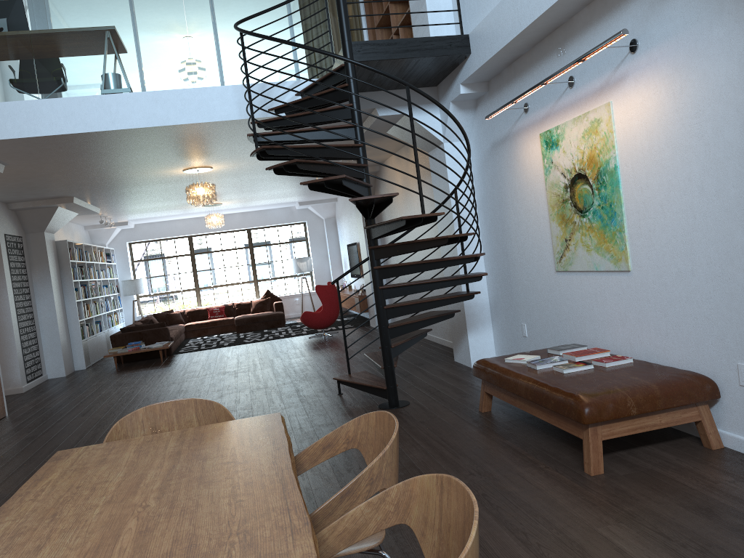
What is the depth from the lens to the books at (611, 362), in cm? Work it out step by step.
Opposite edges: (593, 364), (632, 357)
Real size across the view ≈ 27.5 cm
Apparent size = √((632 - 593)² + (364 - 357)²) = 40 px
Focal length ≈ 640 px
Distance = focal length · real size / apparent size = 640 · 27.5 / 40 = 440.0 cm
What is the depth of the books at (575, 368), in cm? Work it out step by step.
Opposite edges: (554, 370), (591, 364)
Real size across the view ≈ 26.2 cm
Apparent size = √((591 - 554)² + (370 - 364)²) = 37 px
Distance = focal length · real size / apparent size = 640 · 26.2 / 37 = 453.2 cm
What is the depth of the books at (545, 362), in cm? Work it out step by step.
Opposite edges: (528, 367), (565, 359)
Real size across the view ≈ 27.6 cm
Apparent size = √((565 - 528)² + (367 - 359)²) = 38 px
Distance = focal length · real size / apparent size = 640 · 27.6 / 38 = 464.8 cm
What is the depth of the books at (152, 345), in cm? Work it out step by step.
Opposite edges: (142, 347), (162, 344)
Real size across the view ≈ 38.1 cm
Apparent size = √((162 - 142)² + (347 - 344)²) = 20 px
Distance = focal length · real size / apparent size = 640 · 38.1 / 20 = 1219.2 cm
